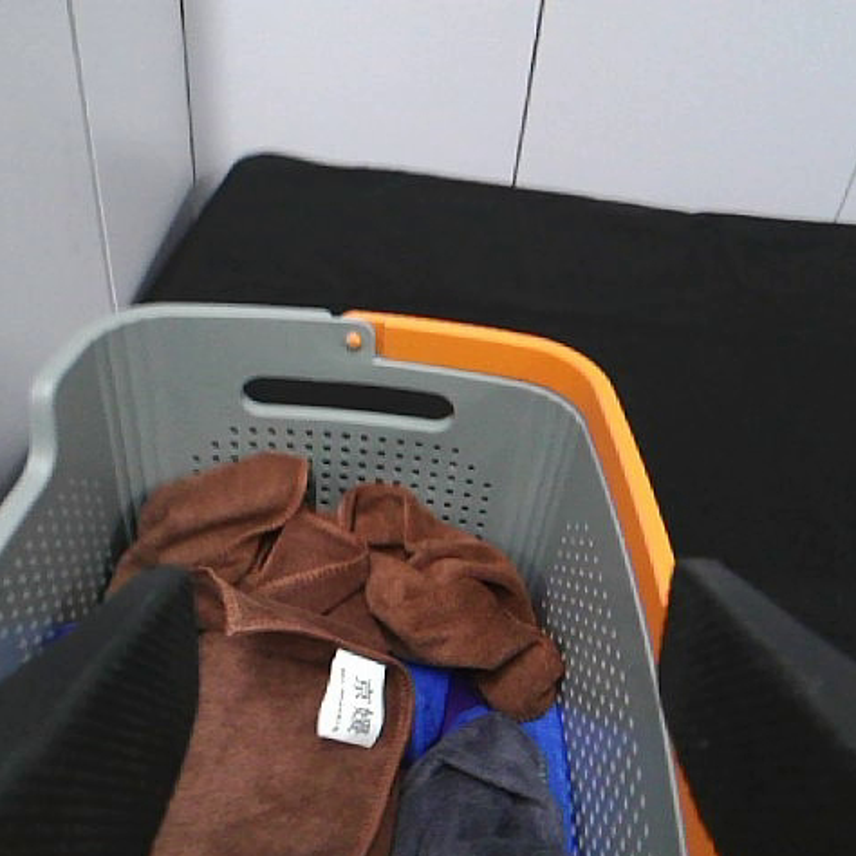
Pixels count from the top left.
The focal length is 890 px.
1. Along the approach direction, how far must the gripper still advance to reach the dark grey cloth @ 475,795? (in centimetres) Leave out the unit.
19.9
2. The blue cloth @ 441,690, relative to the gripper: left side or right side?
right
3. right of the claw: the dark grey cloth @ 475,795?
yes
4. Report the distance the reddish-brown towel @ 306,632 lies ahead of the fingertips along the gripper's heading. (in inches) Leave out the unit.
7.7
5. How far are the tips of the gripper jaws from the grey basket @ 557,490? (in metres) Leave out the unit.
0.360
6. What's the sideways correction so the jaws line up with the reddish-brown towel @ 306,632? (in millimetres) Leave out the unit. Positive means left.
45
